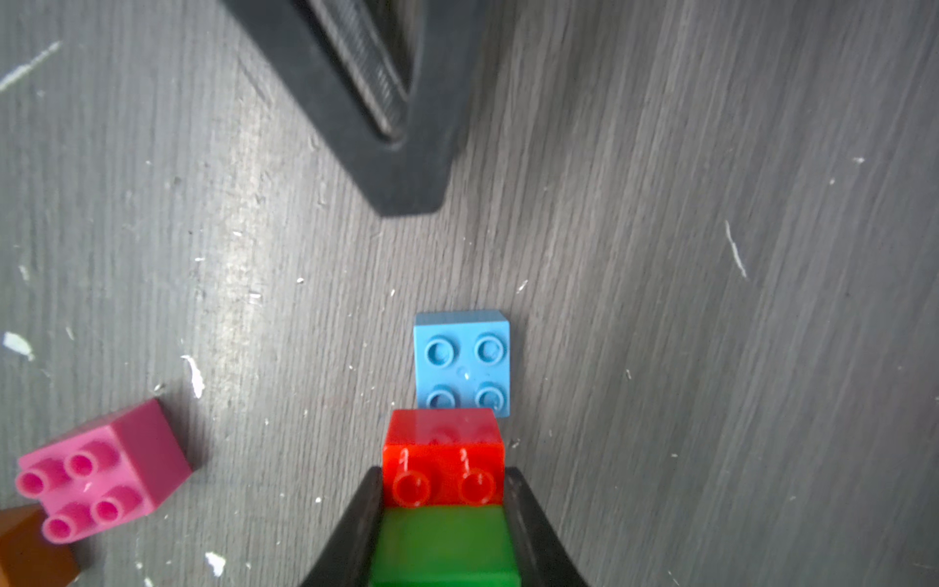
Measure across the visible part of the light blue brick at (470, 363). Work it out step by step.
Real size ~ 3.1 cm
Endpoints: (415, 363), (509, 363)
Apparent size = 509 - 415 = 94 px
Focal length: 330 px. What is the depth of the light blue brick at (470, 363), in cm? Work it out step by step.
Depth = focal length * real size / apparent size = 330 * 3.1 / 94 = 10.9 cm
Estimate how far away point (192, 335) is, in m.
0.120
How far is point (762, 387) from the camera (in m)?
0.139
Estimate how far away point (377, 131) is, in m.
0.073
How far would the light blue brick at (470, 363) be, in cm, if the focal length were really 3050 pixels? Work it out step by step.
Depth = focal length * real size / apparent size = 3050 * 3.1 / 94 = 100.6 cm
